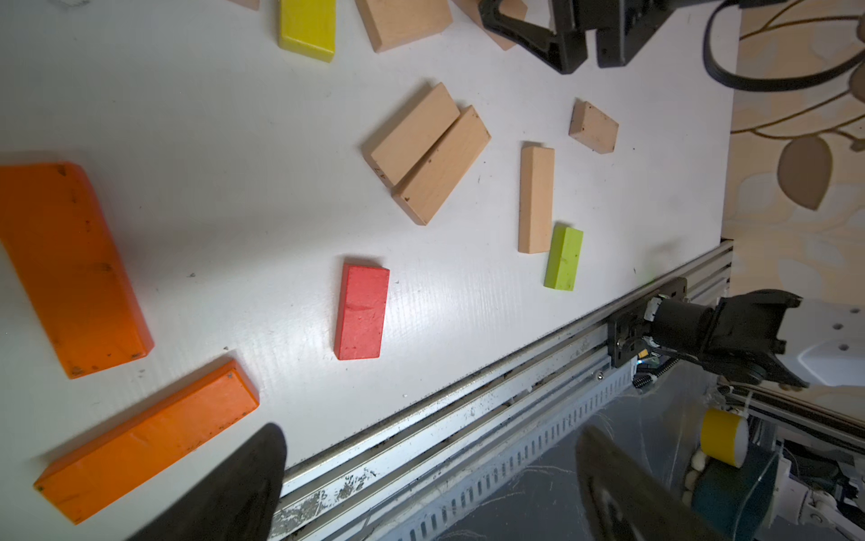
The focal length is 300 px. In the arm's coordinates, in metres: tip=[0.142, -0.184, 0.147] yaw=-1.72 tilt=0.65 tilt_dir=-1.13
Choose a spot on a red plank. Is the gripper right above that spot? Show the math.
Red plank: pixel (361, 311)
Where the gripper would land: (327, 327)
Offset right in the image: about 0.020 m
Offset up in the image: about 0.011 m
Image right, in the arm's axes = (cos(yaw), sin(yaw)) = (cos(-1.72), sin(-1.72)) = (-0.149, -0.989)
Image up, in the arm's axes = (-sin(yaw), cos(yaw)) = (0.989, -0.149)
Move = offset right * image right + offset up * image up = 0.020 * (-0.149, -0.989) + 0.011 * (0.989, -0.149) = (0.008, -0.021) m
Goal = tip + move = (0.142, -0.184) + (0.008, -0.021) = (0.150, -0.205) m
Length of the move = sqrt(0.008^2 + (-0.021)^2) = 0.022 m
Lined up (within 0.02 m)? 0.022 >= 0.02, so no
